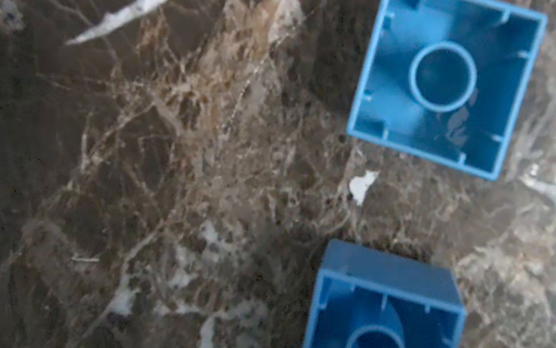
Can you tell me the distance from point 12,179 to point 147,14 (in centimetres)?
6.0

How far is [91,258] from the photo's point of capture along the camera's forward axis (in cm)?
13.7

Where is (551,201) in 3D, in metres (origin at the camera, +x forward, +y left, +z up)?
(0.102, -0.069, -0.006)

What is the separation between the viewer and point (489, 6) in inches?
3.04

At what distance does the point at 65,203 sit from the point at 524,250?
126 mm

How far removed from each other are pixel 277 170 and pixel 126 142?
43mm

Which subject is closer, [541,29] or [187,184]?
[541,29]

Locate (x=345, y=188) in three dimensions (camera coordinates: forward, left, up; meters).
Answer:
(0.115, -0.018, -0.003)

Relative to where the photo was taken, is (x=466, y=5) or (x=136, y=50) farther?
(x=136, y=50)

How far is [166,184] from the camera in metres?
0.13

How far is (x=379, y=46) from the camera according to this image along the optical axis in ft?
0.33

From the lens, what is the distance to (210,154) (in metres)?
0.12

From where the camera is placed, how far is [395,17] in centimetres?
9.7

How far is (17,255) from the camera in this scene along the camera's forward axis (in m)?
0.14

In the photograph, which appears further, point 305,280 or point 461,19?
point 305,280

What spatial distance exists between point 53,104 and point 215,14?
0.170ft

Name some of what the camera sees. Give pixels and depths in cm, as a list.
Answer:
- light blue square brick (447,75): 9.1 cm

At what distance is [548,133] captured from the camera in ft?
0.33
